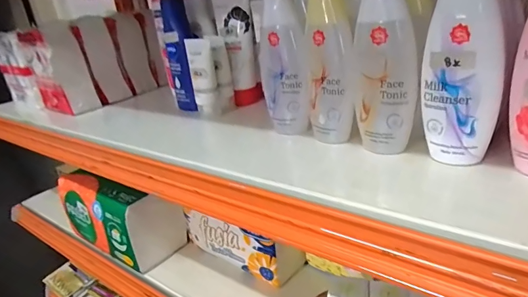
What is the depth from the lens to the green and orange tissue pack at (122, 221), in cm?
58.2
